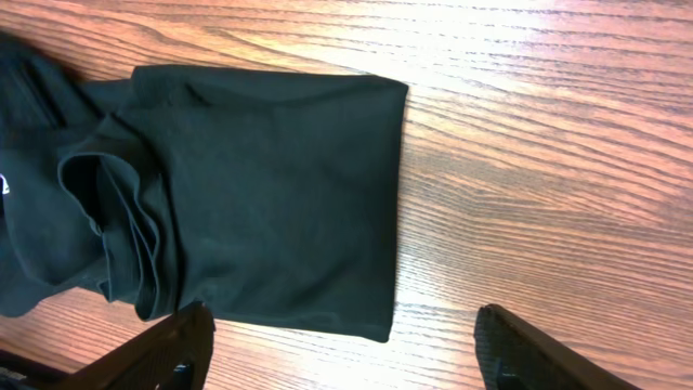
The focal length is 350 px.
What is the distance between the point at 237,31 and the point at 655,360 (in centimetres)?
37.2

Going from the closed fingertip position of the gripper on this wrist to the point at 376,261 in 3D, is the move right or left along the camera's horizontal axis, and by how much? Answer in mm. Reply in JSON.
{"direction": "right", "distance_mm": 25}

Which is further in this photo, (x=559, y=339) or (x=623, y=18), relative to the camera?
(x=559, y=339)

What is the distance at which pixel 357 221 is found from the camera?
0.260 m

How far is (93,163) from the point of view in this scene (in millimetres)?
247

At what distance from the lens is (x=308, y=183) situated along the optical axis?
25.9 cm

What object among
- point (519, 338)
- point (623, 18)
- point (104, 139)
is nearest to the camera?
point (519, 338)

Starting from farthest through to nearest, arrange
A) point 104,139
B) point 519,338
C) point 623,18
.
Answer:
point 104,139 → point 623,18 → point 519,338

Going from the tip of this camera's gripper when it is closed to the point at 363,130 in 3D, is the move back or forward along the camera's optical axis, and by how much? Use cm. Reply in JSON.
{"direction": "forward", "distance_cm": 15.0}

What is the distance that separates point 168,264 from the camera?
0.280 meters

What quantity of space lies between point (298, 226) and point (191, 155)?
98 mm

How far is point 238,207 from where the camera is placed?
0.272 m

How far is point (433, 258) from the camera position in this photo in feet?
0.851

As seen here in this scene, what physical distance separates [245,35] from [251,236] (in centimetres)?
14.9

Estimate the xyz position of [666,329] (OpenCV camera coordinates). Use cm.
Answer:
(21.9, 9.2, 23.6)

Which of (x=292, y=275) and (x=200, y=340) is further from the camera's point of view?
(x=292, y=275)

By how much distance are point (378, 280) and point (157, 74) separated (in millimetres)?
229

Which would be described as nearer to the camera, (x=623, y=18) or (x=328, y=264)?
(x=623, y=18)

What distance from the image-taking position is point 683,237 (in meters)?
0.220

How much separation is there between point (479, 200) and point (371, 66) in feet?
0.384

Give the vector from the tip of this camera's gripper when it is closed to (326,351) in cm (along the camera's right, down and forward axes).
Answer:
(-1.4, 10.1, 20.6)

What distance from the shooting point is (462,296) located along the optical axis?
26.2cm

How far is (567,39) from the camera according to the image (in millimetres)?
207

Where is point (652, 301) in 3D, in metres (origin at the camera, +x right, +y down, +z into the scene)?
(0.208, 0.073, 0.234)

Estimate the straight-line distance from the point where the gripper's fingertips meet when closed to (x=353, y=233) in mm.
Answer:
168

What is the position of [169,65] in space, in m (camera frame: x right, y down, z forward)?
(-0.131, -0.096, 0.263)

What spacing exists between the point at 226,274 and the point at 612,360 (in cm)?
29.6
